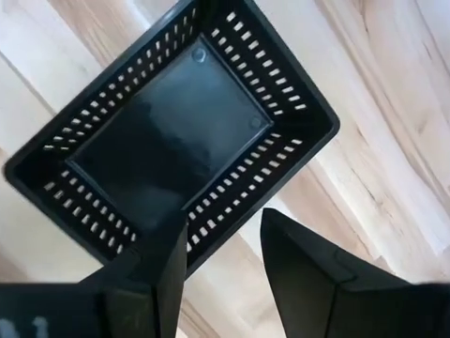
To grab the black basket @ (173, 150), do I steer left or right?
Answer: Left
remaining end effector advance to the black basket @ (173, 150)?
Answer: About 12.1 cm
